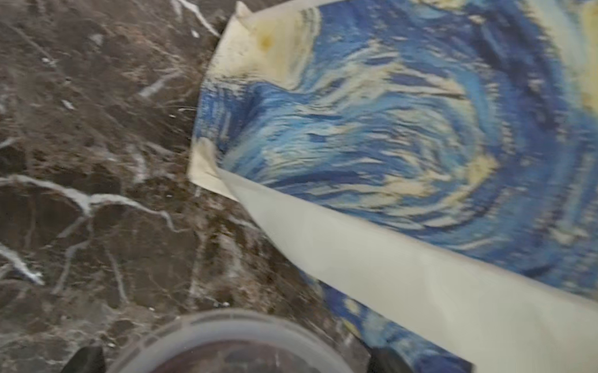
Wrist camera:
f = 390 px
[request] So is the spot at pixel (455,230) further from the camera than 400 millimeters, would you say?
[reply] no
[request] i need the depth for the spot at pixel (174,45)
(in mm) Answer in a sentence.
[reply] The spot at pixel (174,45) sits 280 millimeters from the camera.
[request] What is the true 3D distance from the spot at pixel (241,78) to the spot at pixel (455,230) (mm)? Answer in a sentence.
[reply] The vector from the spot at pixel (241,78) to the spot at pixel (455,230) has a length of 179 millimeters.
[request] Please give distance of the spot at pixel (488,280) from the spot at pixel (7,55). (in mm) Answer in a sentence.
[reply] The vector from the spot at pixel (488,280) to the spot at pixel (7,55) has a length of 260 millimeters.
